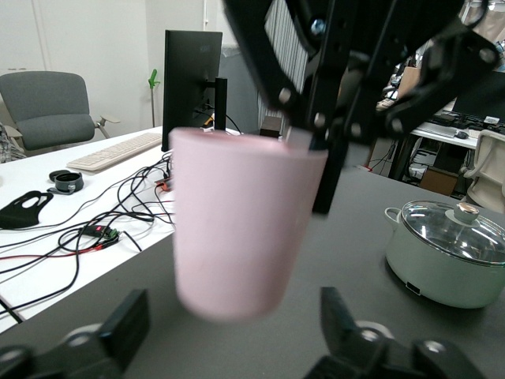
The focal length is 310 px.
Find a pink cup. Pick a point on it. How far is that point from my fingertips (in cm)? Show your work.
Where the fingertips would meet: pixel (235, 308), depth ~ 16.4 cm
Pink cup: pixel (246, 189), depth ~ 13.0 cm
Ahead = object depth - fingertip depth = 13.0 - 16.4 = -3.4 cm
Right of the fingertips ~ 0.7 cm
Down from the fingertips ~ -6.4 cm
Straight-line distance = sqrt(ahead**2 + right**2 + down**2) = sqrt((-3.4)**2 + 0.7**2 + (-6.4)**2) = 7.3 cm
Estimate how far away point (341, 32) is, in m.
0.130
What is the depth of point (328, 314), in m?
0.134
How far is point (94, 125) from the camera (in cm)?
195.6
